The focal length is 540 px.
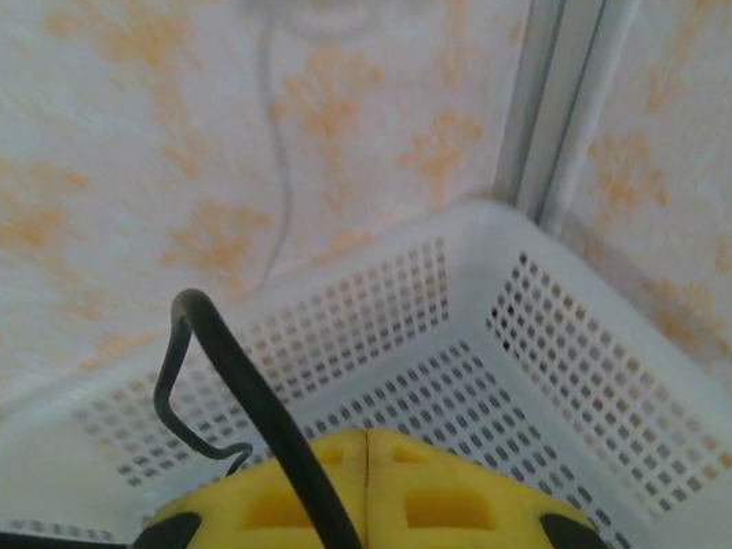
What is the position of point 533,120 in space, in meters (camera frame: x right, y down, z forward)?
(0.103, -0.095, 0.325)

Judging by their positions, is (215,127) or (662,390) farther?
(662,390)

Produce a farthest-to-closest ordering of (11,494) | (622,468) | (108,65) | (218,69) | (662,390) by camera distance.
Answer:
(622,468) → (662,390) → (11,494) → (218,69) → (108,65)

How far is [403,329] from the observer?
0.40 meters

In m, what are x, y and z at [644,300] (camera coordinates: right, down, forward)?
(0.180, 0.017, 0.346)

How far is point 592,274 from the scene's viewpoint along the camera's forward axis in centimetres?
32.8

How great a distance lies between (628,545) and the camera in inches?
12.83

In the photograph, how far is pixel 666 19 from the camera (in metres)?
0.25

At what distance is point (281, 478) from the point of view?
0.07 meters

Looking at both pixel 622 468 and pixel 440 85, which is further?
pixel 622 468

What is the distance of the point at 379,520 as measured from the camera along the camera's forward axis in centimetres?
6.4

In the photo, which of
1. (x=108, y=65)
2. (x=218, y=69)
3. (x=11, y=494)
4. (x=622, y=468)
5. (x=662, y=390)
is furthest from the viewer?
(x=622, y=468)

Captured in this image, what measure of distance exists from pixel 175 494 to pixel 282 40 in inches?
11.32

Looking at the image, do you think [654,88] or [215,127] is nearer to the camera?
[215,127]

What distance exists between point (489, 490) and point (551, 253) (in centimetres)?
29.2

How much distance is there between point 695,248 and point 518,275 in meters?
0.11

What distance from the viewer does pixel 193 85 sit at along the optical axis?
21.8 cm

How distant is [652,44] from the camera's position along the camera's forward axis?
25.9cm

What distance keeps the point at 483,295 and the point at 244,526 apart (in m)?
0.35

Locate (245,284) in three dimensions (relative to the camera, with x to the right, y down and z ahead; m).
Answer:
(-0.071, 0.006, 0.320)

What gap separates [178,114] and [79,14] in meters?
0.05

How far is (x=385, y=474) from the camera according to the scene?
0.07 meters

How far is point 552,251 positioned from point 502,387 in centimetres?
11.0
